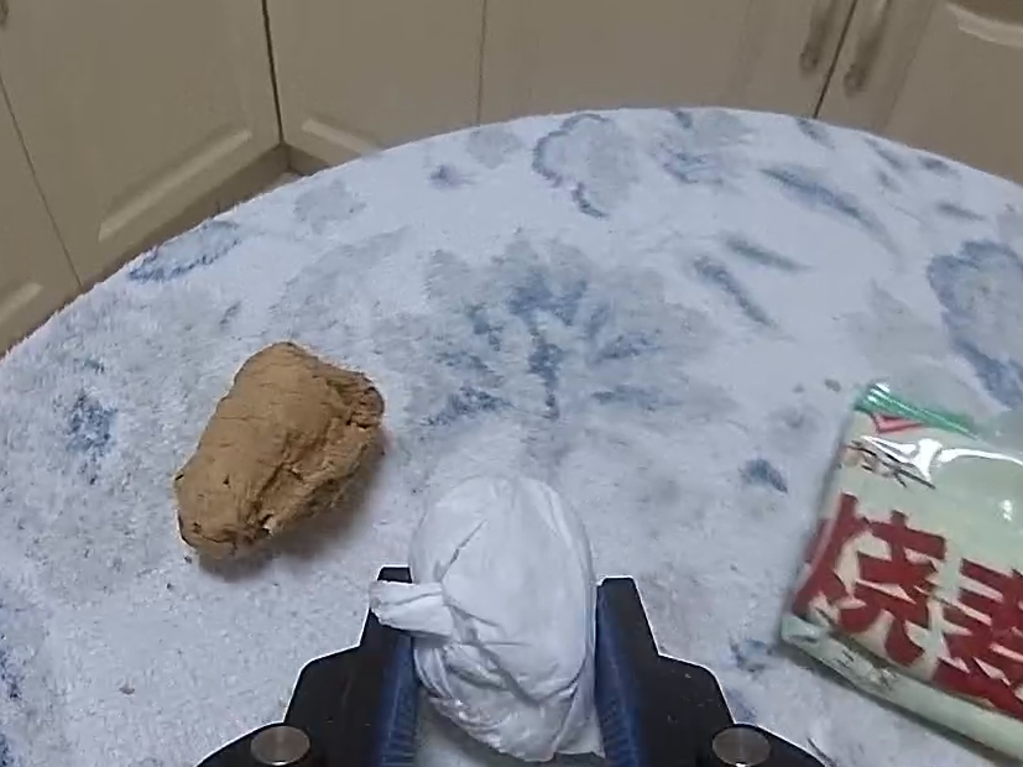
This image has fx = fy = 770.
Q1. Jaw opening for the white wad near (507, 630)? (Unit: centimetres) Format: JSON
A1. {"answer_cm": 3.0}

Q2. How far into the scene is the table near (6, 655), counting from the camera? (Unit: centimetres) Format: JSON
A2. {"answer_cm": 12.4}

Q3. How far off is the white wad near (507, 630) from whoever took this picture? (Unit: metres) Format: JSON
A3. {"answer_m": 0.105}

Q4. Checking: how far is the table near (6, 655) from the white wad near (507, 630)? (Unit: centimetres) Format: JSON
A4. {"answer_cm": 10.3}

